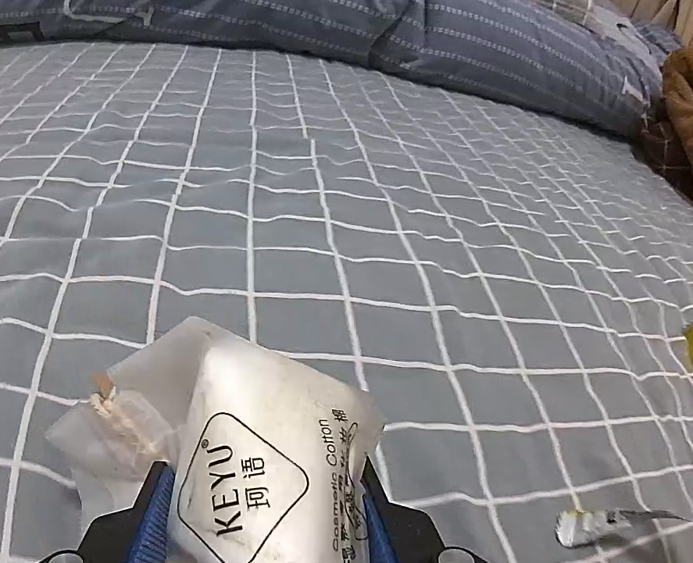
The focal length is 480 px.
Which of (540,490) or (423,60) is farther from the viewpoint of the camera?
(423,60)

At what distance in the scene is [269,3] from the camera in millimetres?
610

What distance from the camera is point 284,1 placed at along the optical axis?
0.61 meters

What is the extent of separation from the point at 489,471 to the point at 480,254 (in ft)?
0.56

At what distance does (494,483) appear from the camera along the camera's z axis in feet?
0.62

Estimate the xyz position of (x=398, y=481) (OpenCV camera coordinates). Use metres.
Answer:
(0.023, 0.079, 0.180)

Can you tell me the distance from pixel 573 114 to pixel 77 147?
85.7cm

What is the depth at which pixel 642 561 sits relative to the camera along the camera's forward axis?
0.17 meters

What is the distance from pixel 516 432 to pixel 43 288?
24.5 centimetres

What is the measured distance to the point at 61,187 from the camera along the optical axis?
0.903 ft

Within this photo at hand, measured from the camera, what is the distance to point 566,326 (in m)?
0.29

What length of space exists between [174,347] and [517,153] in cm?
57.7

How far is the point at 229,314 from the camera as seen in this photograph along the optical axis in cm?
22.7

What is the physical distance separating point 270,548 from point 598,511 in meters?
0.19

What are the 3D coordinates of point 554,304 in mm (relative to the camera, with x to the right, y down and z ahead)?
(143, 11, 309)

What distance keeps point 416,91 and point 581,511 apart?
0.64 meters

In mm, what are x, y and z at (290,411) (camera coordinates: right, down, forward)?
(-11, 27, 95)

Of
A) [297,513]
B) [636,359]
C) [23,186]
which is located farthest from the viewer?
[636,359]

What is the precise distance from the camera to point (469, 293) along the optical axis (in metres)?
0.29

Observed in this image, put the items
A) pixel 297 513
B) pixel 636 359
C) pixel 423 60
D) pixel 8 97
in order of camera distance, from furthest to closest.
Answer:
1. pixel 423 60
2. pixel 8 97
3. pixel 636 359
4. pixel 297 513

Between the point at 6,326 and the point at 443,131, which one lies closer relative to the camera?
the point at 6,326

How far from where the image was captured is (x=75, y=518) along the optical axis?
130mm

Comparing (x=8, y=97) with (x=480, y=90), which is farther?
(x=480, y=90)
